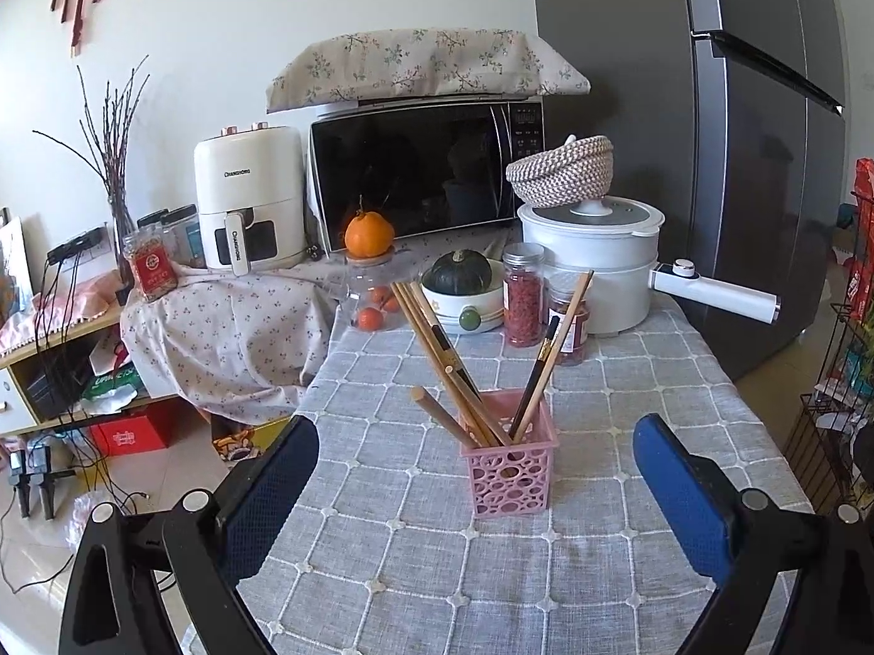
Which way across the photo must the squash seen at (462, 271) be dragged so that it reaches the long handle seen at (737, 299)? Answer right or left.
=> Right
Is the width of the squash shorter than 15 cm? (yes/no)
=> Yes
